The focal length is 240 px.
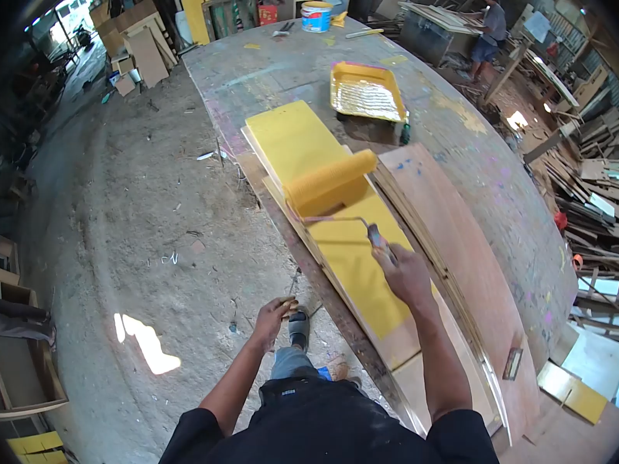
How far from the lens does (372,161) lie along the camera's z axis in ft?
1.823

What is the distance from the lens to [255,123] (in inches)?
25.23

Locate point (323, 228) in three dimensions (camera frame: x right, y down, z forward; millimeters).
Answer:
(32, -9, 549)

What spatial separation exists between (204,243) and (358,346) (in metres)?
1.284

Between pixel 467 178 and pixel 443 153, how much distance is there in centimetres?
13.5

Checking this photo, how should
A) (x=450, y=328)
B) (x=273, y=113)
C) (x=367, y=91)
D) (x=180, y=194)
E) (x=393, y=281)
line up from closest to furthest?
(x=393, y=281)
(x=450, y=328)
(x=273, y=113)
(x=367, y=91)
(x=180, y=194)

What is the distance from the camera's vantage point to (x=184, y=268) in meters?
1.453

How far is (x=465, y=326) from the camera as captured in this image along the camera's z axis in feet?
1.858

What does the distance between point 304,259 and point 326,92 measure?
2.284 ft

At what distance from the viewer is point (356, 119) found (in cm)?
79.9

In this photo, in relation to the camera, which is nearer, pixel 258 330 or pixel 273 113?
pixel 258 330

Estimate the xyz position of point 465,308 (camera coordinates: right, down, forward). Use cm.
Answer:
(45.8, 22.1, 56.3)

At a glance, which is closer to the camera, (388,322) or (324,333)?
(388,322)

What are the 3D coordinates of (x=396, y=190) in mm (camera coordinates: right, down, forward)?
(259, -125, 674)

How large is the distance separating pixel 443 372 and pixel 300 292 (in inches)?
43.51

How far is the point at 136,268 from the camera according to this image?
139.2 centimetres

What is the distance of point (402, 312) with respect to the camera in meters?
0.475

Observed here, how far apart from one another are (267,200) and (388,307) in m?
0.441

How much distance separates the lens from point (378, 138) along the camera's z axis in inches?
31.72

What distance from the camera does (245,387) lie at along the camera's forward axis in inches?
15.97

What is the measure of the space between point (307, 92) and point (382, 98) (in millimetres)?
306

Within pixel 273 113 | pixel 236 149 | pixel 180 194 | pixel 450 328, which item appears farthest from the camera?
pixel 180 194

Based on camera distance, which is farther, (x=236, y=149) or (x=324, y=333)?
(x=324, y=333)
